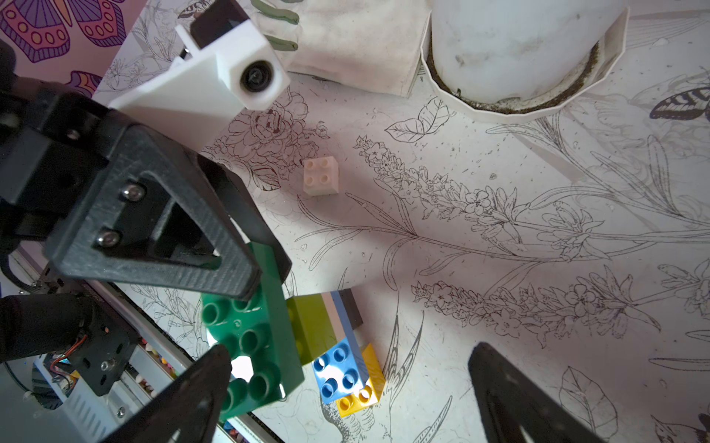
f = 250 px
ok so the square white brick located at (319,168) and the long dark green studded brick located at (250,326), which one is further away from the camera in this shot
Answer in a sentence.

The square white brick is further away.

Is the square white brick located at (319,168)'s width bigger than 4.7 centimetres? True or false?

False

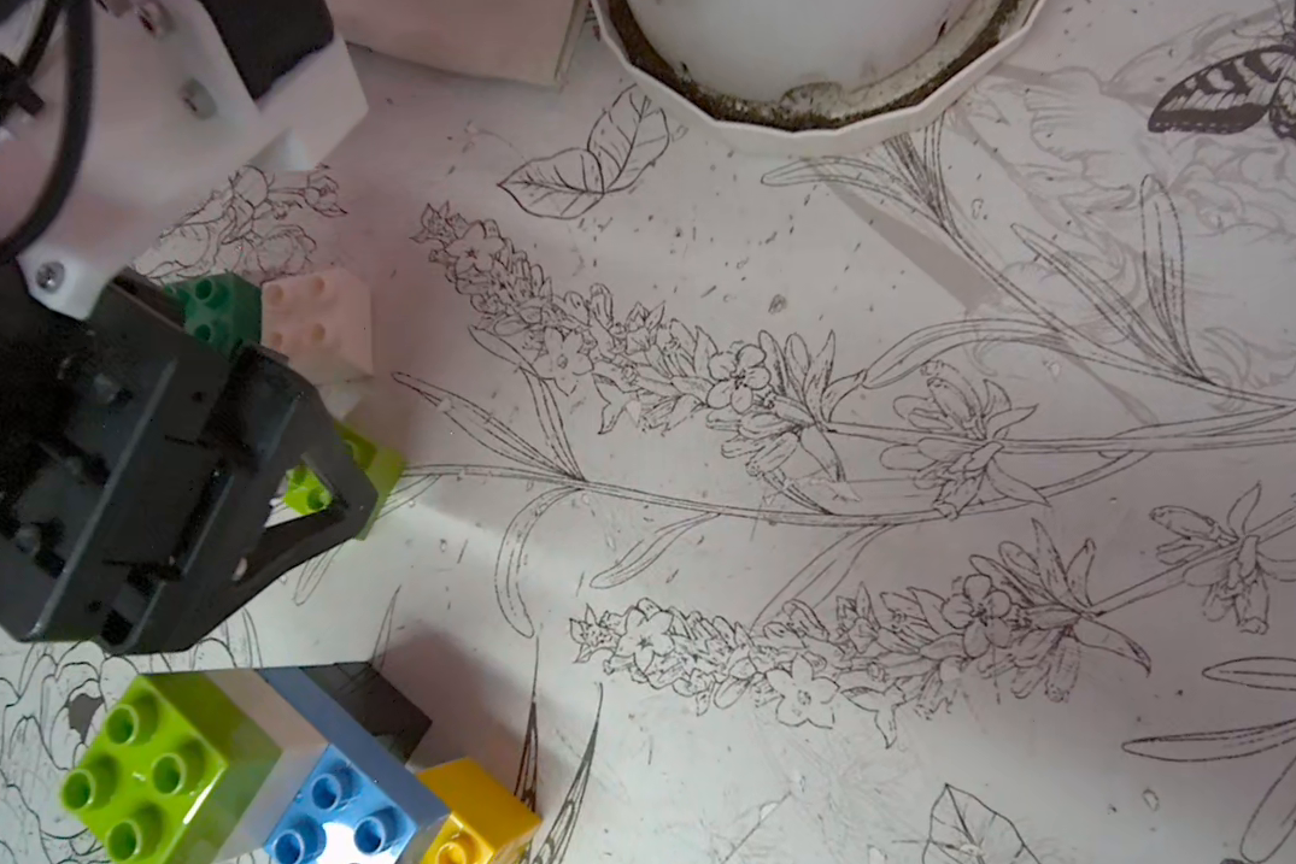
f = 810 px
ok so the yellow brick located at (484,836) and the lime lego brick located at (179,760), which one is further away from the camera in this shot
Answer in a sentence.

The yellow brick is further away.

